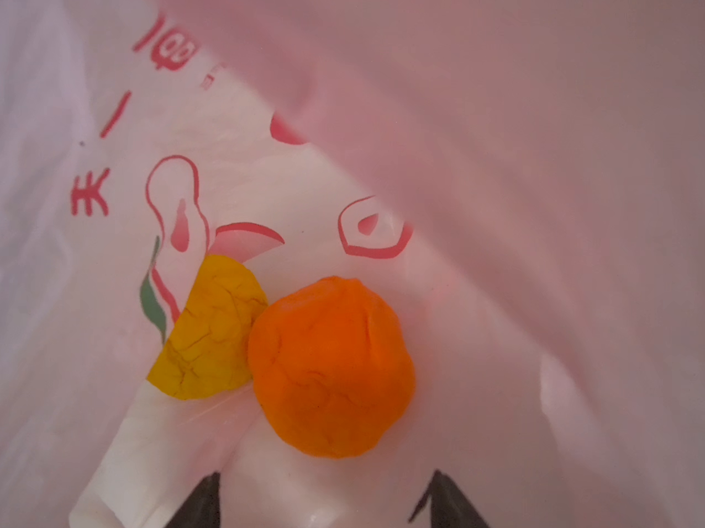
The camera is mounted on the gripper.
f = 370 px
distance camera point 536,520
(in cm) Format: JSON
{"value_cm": 15.4}

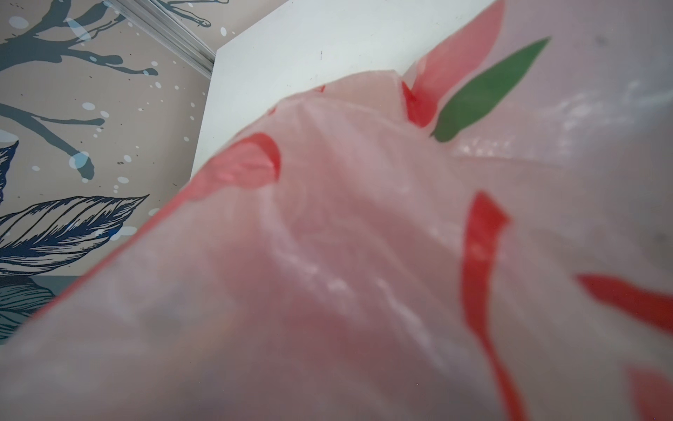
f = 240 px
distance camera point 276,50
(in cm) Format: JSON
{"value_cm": 40.2}

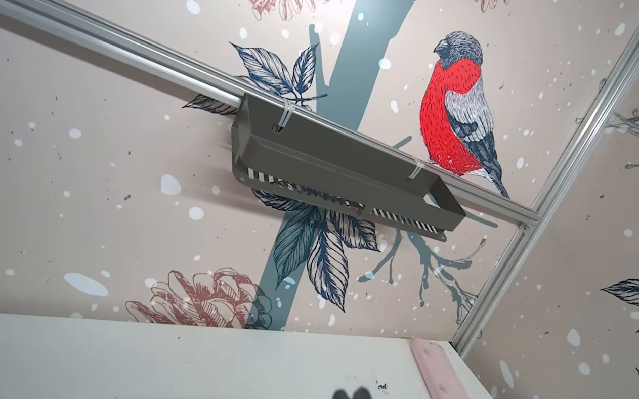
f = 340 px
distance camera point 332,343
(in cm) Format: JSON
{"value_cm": 76.0}

